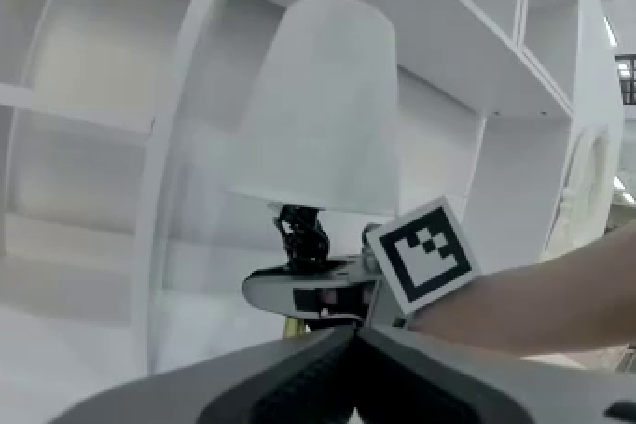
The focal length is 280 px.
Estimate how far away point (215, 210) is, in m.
0.437
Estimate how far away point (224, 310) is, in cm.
39.0
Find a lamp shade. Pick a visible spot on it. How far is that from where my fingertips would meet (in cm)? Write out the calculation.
Where the fingertips would meet: pixel (376, 325), depth ≈ 11.0 cm
Lamp shade: pixel (321, 101), depth ≈ 18.7 cm
Forward = object depth − fingertip depth = 18.7 − 11.0 = 7.7 cm
Right of the fingertips ≈ -3.2 cm
Down from the fingertips ≈ -11.8 cm
Total distance = √(forward² + right² + down²) = √(7.7² + (-3.2)² + (-11.8)²) = 14.4 cm
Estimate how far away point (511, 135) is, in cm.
66.4
